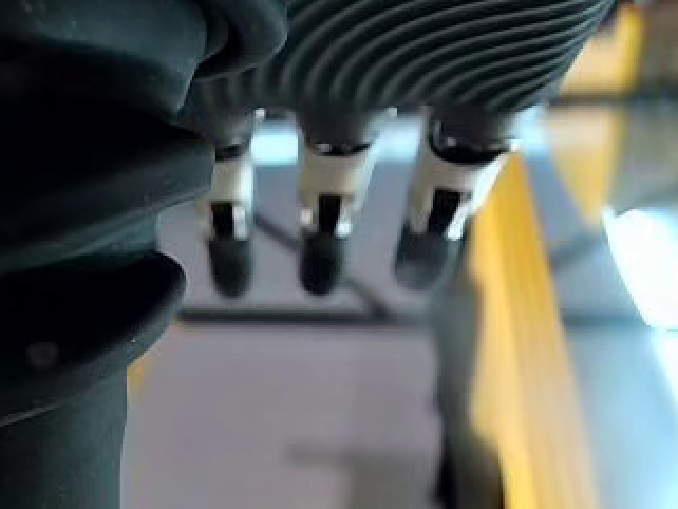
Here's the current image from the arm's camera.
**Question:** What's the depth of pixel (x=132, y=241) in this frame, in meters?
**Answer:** 0.064

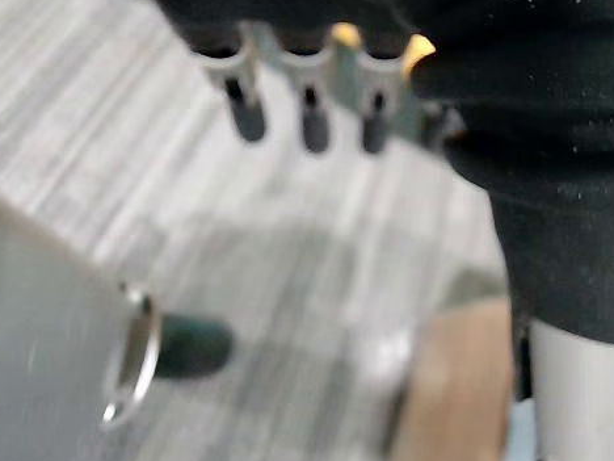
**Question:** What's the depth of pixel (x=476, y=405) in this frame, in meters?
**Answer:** 0.341

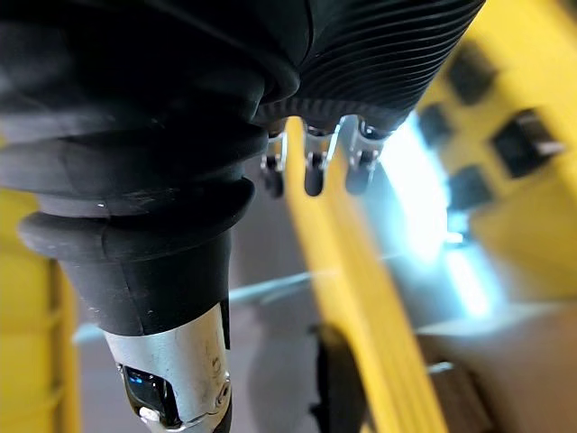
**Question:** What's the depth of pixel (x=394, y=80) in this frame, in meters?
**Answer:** 0.079

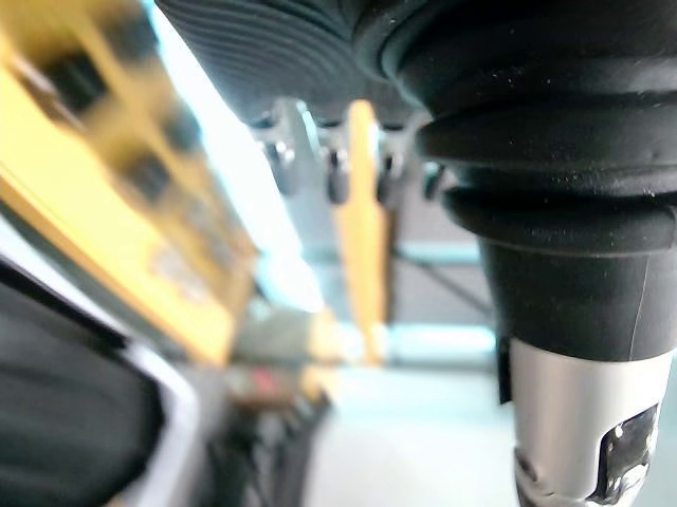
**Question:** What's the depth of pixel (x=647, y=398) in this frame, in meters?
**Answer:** 0.063

